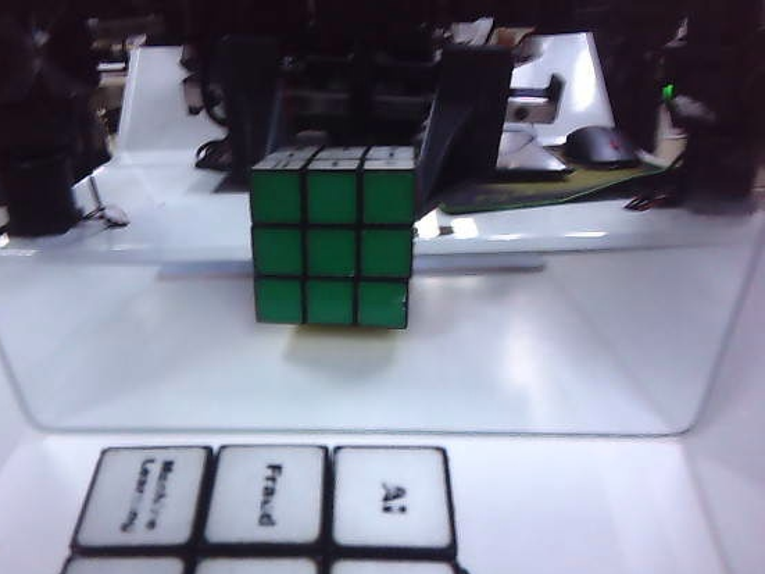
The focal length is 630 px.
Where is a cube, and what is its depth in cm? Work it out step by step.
Pixel: (328, 298)
Edge pixels: (307, 302), (353, 302)
Span in the image = 353 - 307 = 46 px
True span: about 1.5 cm
Depth = focal length * true span / span in the image = 630 * 1.5 / 46 = 20.5 cm
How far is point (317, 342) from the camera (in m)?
0.226
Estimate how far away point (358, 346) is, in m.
0.222
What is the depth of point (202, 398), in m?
0.211
